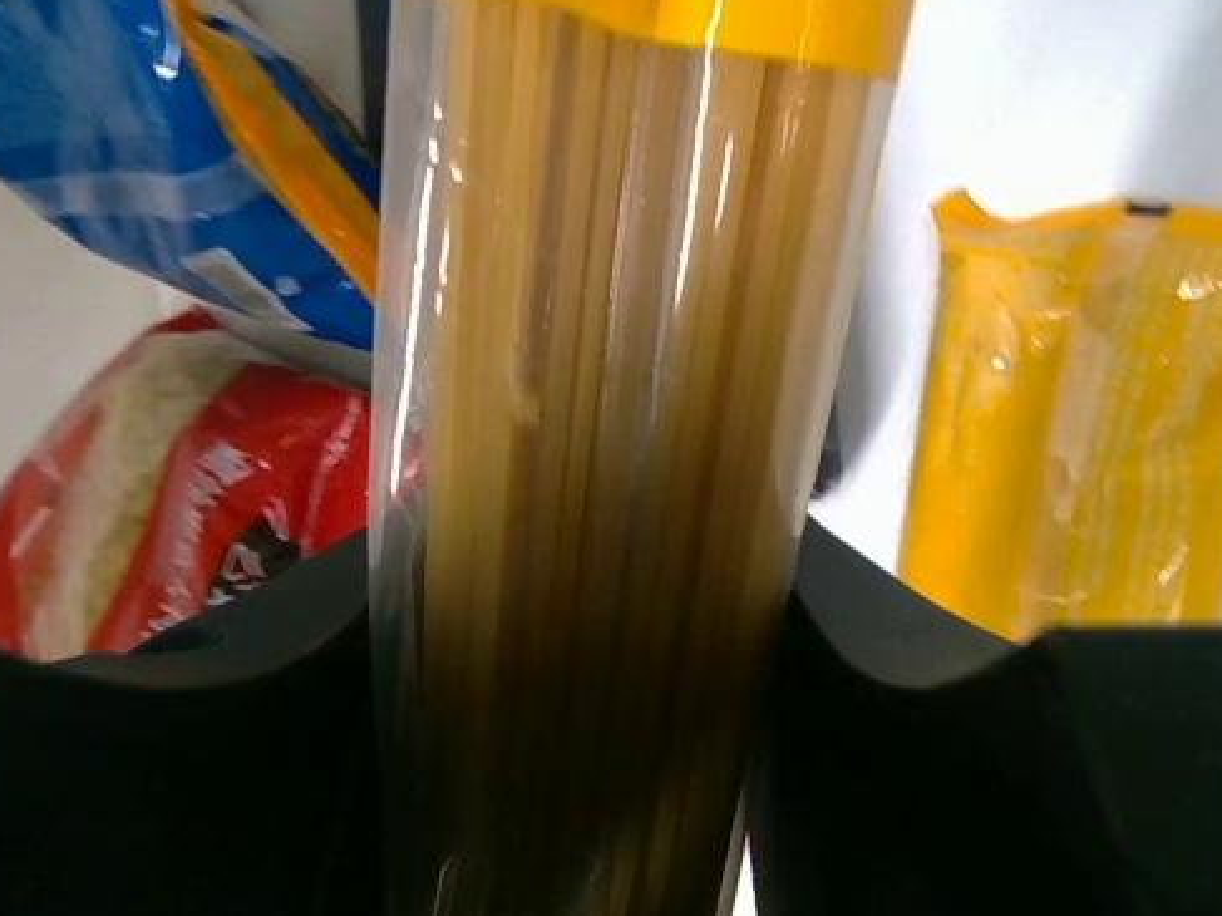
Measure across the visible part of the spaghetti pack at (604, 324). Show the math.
True size ≈ 3.9 cm
Opposite edges: (376, 312), (845, 337)
Size in pixels = √((845 - 376)² + (337 - 312)²) = 470 px
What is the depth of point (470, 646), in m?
0.080
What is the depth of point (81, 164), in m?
0.303
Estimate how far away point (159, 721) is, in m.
0.047
